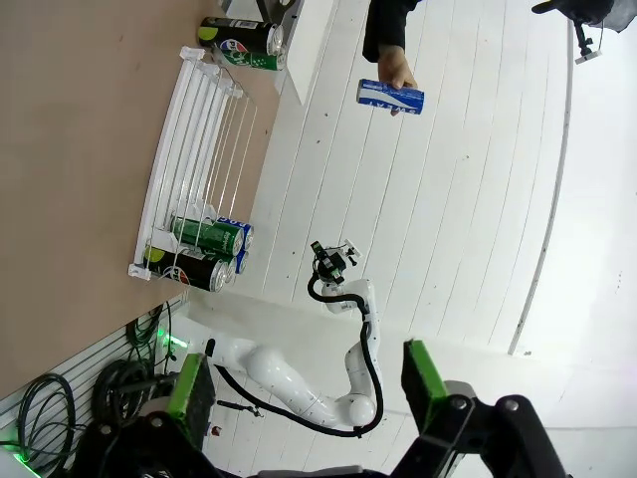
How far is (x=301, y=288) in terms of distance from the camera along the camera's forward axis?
223.9cm

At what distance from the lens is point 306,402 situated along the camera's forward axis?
1019 millimetres

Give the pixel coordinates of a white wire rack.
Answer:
[188,150]

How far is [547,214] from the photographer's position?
7.079 feet

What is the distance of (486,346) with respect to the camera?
7.328 ft

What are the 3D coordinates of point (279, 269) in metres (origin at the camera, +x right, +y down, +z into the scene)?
(-0.228, 0.165, 2.230)

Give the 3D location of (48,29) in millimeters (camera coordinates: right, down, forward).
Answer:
(-255, -203, 228)

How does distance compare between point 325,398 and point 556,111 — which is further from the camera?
point 556,111

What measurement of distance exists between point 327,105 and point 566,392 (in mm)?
2824

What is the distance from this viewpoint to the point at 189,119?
23.01 inches

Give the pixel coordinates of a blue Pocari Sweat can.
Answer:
(390, 97)

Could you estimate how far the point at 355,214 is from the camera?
2.196m

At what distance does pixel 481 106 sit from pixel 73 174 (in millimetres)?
2391

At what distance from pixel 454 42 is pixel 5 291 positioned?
103.58 inches

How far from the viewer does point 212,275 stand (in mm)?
547

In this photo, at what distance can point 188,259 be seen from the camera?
551 mm

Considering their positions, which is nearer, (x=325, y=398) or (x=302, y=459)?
(x=325, y=398)

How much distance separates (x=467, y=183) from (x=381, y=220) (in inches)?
24.41

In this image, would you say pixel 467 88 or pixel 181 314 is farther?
pixel 467 88
